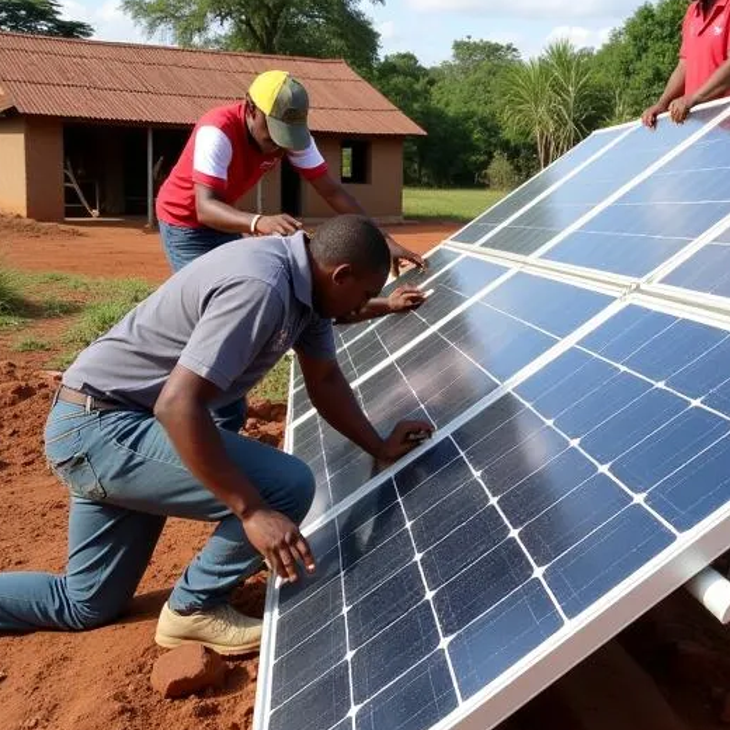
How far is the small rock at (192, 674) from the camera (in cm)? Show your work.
Edges: (150, 672), (225, 672)
Actual span ≈ 27.3 cm
Span in pixels = 225 − 150 = 75 px
Focal length ≈ 1030 px
Distance from the camera = focal length × actual span ÷ span in pixels = 1030 × 27.3 ÷ 75 = 374.9 cm
